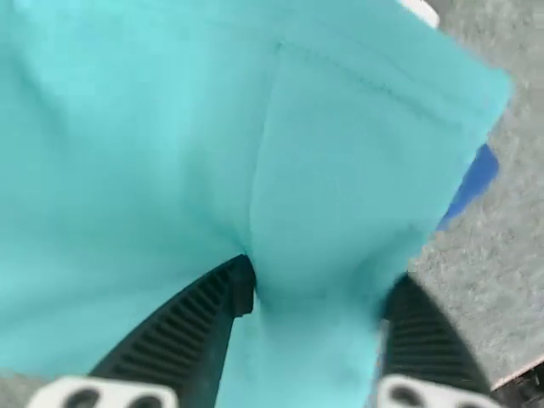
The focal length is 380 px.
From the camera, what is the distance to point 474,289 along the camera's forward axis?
23.3 cm

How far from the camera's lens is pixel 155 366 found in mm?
83

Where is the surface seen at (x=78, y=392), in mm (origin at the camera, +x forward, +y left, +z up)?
(70, 37, -35)

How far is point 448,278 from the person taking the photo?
0.753ft

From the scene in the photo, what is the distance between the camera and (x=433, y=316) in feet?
0.337

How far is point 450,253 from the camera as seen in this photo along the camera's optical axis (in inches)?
8.92

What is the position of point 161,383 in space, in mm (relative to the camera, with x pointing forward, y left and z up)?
(79, 24, -37)

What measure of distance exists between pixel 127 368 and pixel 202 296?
0.030 metres

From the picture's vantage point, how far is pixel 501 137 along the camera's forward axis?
214 mm

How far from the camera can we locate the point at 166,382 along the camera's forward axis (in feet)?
0.262

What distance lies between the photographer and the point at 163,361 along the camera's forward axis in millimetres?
84

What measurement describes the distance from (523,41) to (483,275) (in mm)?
133

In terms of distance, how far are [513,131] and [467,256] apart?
75mm

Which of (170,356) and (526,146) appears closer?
(170,356)

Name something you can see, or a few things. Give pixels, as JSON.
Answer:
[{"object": "teal shirt", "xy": [170, 153]}]

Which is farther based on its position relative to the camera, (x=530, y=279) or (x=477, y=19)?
(x=530, y=279)

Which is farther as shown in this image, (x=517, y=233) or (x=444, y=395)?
(x=517, y=233)

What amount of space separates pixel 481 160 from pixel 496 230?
0.297 feet
